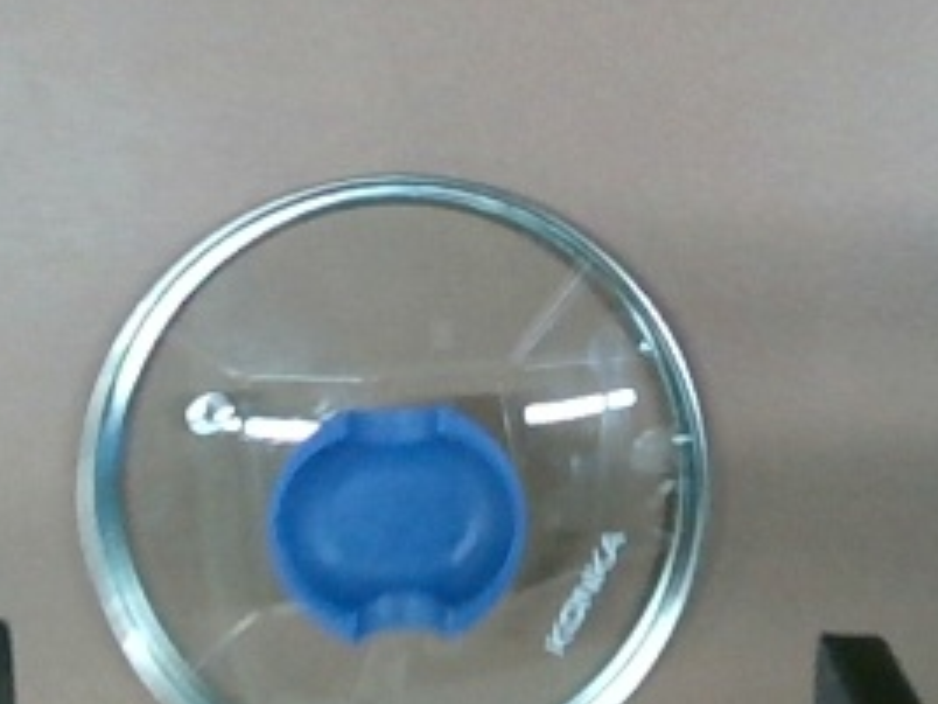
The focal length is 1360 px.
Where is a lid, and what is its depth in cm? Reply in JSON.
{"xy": [393, 464], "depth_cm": 33.1}
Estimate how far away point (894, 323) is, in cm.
38.8
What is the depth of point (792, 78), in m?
0.388
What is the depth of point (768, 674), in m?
0.385
